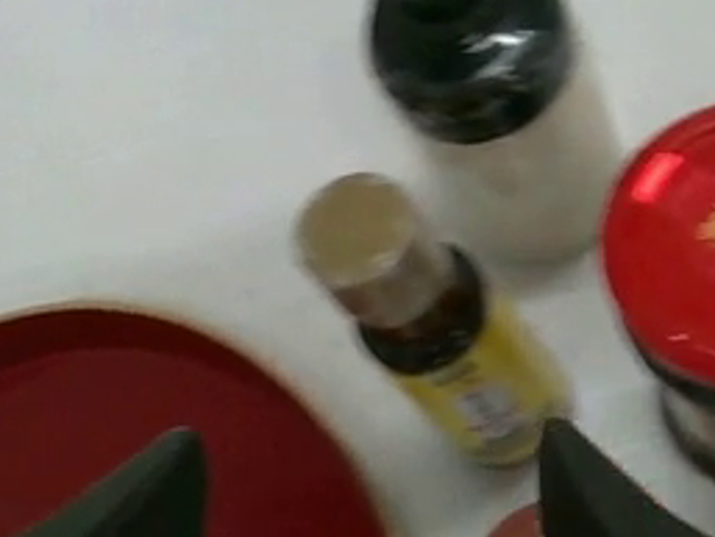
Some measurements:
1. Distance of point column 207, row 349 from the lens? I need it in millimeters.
403
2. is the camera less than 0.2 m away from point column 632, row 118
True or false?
false
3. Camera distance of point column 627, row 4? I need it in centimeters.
42
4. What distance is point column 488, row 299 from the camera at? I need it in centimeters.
28
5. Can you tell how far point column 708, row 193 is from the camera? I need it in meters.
0.23
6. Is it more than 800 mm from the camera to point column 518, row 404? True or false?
false
